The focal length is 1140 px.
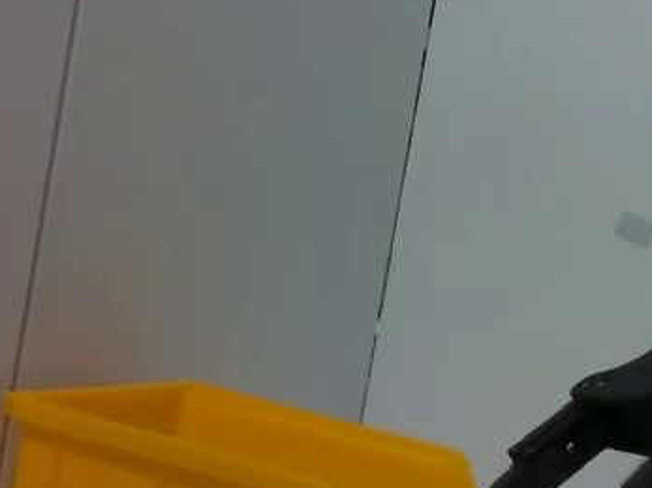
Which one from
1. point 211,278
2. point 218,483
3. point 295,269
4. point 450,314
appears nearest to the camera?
point 218,483

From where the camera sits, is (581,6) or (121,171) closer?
(121,171)

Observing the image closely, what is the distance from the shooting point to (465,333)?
0.908 m

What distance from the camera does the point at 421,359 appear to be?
923 millimetres

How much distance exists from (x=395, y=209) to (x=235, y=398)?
318 mm

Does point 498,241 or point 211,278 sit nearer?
point 211,278

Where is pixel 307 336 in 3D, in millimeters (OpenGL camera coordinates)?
(-14, -68, -839)

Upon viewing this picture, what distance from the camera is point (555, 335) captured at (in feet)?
2.876

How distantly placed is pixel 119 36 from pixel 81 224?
0.329 feet

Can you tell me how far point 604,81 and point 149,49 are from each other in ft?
1.268

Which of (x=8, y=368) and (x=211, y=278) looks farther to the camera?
(x=211, y=278)

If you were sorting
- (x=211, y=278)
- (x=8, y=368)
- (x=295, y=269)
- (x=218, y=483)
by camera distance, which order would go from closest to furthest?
(x=218, y=483)
(x=8, y=368)
(x=211, y=278)
(x=295, y=269)

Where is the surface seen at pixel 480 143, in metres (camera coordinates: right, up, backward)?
(0.123, 0.081, -0.908)

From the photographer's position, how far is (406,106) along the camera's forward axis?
3.002ft

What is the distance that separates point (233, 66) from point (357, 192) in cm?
19.6

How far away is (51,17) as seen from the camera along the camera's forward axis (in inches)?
22.49

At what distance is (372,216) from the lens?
89.9 centimetres

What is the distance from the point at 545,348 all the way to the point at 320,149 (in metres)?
0.239

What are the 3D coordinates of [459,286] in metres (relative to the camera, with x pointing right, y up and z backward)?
(0.107, -0.034, -0.911)

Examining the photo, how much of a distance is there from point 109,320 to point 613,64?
44.2cm

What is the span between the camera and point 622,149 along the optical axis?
2.821ft

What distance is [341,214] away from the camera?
0.852m

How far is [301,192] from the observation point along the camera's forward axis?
0.798m
